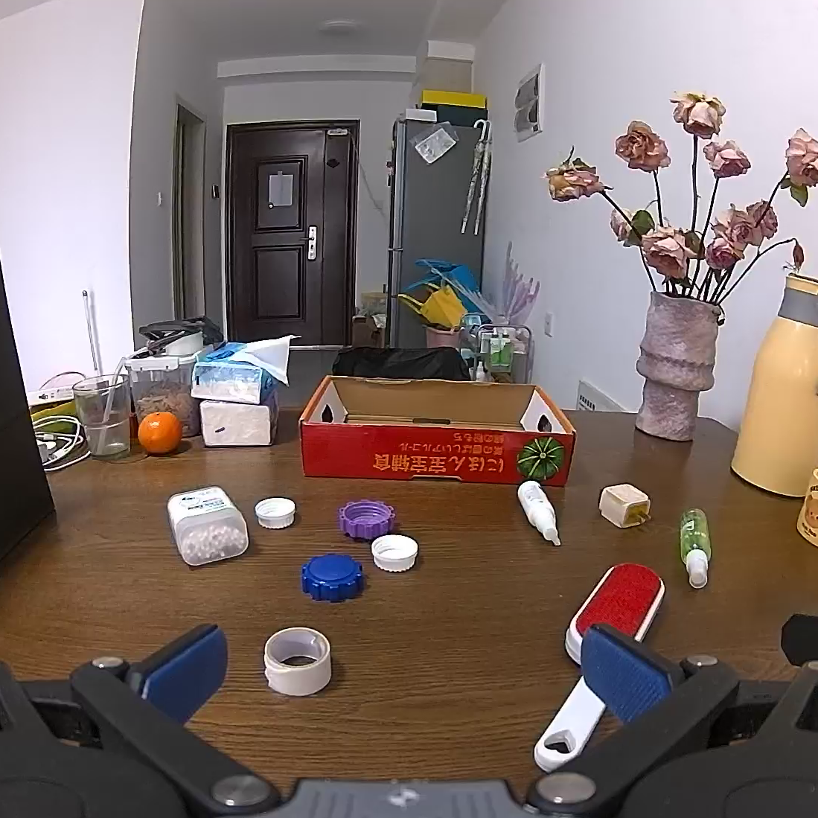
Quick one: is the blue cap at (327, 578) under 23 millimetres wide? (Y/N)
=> N.
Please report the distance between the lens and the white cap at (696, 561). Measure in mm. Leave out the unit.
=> 481
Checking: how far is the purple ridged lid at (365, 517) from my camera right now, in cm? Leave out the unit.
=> 56.3
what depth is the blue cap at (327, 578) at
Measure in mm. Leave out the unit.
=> 455
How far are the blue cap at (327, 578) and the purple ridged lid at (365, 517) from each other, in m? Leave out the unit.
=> 0.120
